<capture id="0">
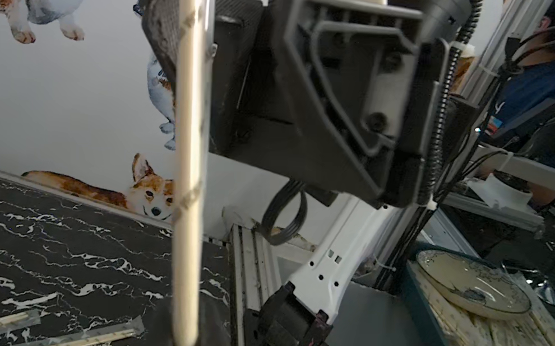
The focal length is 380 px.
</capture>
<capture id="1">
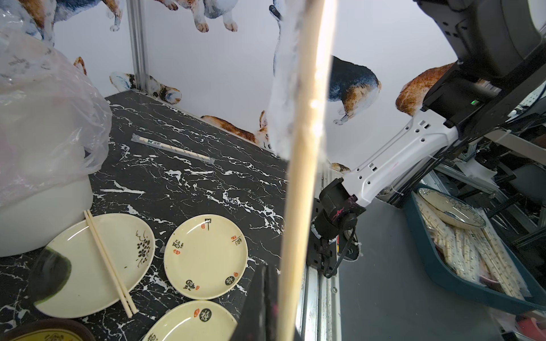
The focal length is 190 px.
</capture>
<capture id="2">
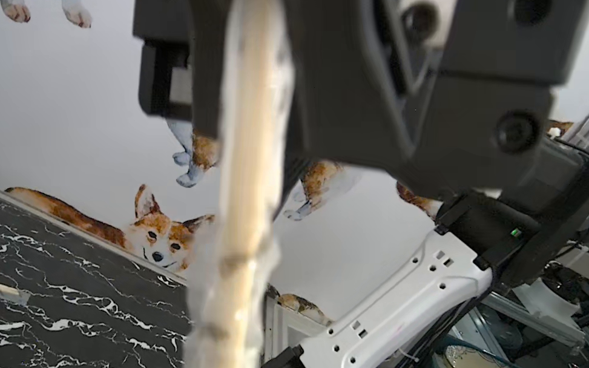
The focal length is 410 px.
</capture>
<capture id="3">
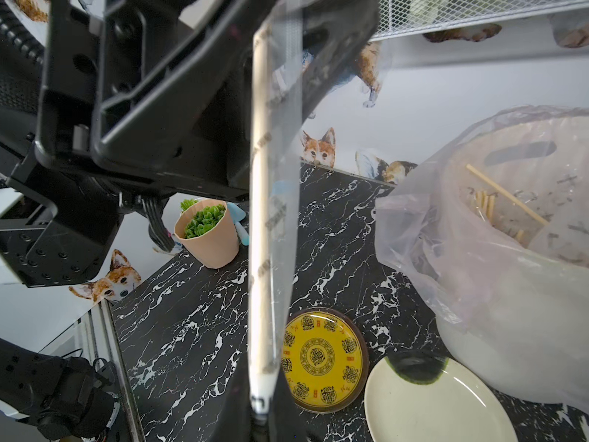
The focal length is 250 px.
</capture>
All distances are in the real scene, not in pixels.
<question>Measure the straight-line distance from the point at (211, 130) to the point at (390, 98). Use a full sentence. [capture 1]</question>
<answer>From the point at (211, 130) to the point at (390, 98) it is 569 millimeters.</answer>
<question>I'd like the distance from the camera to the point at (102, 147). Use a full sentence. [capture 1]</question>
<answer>The point at (102, 147) sits 300 millimeters from the camera.</answer>
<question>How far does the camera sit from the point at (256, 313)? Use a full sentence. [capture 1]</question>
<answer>From the lens, the point at (256, 313) is about 66 millimeters away.</answer>
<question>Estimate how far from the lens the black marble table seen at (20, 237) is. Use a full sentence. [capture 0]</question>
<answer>The range from the camera to the black marble table seen at (20, 237) is 569 millimeters.</answer>
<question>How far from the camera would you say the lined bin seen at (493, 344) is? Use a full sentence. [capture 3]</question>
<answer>Seen from the camera, the lined bin seen at (493, 344) lies at a depth of 257 millimeters.</answer>
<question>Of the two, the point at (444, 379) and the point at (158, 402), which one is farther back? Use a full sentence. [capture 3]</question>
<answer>From the camera's viewpoint, the farther of the point at (444, 379) and the point at (158, 402) is the point at (158, 402).</answer>
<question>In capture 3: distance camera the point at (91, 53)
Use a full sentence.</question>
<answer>Seen from the camera, the point at (91, 53) lies at a depth of 82 millimeters.</answer>
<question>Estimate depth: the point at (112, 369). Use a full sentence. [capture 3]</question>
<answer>The point at (112, 369) appears at a camera distance of 465 millimeters.</answer>
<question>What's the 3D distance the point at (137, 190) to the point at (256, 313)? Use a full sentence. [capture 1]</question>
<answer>Going straight from the point at (137, 190) to the point at (256, 313) covers 450 millimeters.</answer>
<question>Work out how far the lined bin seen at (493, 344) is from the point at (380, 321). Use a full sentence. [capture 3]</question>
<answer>The direct distance between the lined bin seen at (493, 344) and the point at (380, 321) works out to 185 millimeters.</answer>
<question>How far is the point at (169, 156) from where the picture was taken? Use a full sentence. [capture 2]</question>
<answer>The camera is separated from the point at (169, 156) by 652 millimeters.</answer>
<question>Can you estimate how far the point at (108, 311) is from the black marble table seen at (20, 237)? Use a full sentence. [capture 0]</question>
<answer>The actual distance between the black marble table seen at (20, 237) and the point at (108, 311) is close to 195 millimeters.</answer>
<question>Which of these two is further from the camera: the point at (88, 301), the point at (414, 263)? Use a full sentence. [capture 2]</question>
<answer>Of the two, the point at (88, 301) and the point at (414, 263), the farther is the point at (88, 301).</answer>
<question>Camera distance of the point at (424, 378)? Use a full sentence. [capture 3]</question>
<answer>In camera coordinates, the point at (424, 378) has a depth of 360 millimeters.</answer>
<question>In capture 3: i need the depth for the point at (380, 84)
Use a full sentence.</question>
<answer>The point at (380, 84) lies at roughly 573 millimeters from the camera.</answer>
